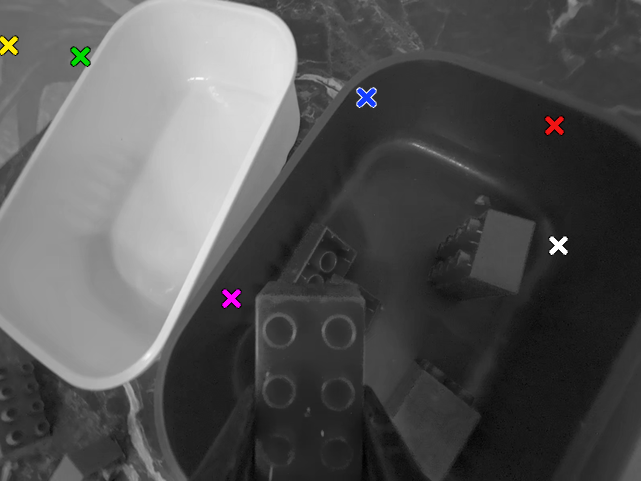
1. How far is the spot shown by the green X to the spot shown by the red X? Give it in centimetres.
About 48.2cm.
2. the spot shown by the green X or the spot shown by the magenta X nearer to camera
The spot shown by the magenta X.
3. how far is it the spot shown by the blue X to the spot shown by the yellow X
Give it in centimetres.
About 40.1cm.
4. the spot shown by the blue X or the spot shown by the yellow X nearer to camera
The spot shown by the blue X.
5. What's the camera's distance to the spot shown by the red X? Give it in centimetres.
About 14.5cm.
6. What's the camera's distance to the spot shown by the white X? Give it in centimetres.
About 17.2cm.
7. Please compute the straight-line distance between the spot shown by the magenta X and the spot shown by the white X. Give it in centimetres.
About 20.0cm.
